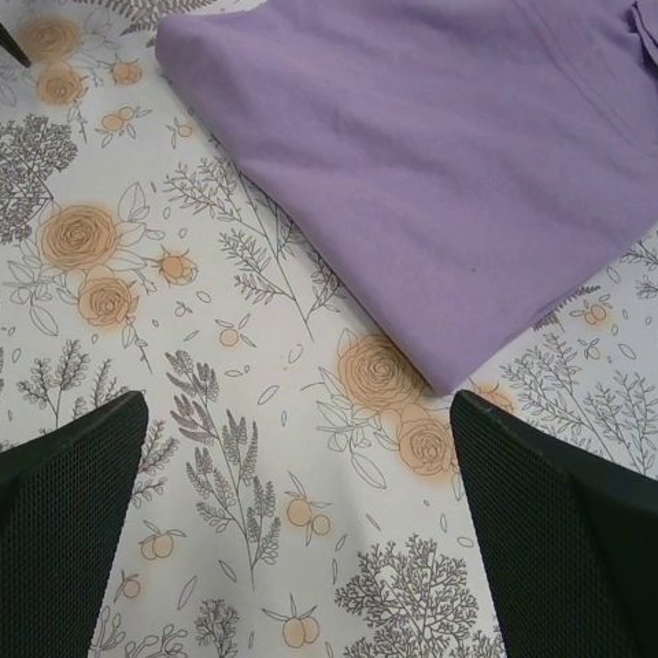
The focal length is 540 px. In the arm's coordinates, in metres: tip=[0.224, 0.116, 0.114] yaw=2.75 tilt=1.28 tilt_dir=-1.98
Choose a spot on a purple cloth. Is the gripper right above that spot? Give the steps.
Purple cloth: pixel (468, 151)
Where the gripper would land: (281, 467)
Gap right in the picture ≈ 0.097 m
Gap up in the picture ≈ 0.167 m
Picture right, in the arm's axes = (cos(yaw), sin(yaw)) = (cos(2.75), sin(2.75)) = (-0.924, 0.382)
Picture up, in the arm's axes = (-sin(yaw), cos(yaw)) = (-0.382, -0.924)
Move = gap right · picture right + gap up · picture up = 0.097 · (-0.924, 0.382) + 0.167 · (-0.382, -0.924) = (-0.153, -0.117) m
New position = tip + move = (0.224, 0.116) + (-0.153, -0.117) = (0.071, -0.001) m
Distance to move = √((-0.153)² + (-0.117)²) = 0.193 m
Lined up (within 0.02 m)? 0.193 ≥ 0.02, so no
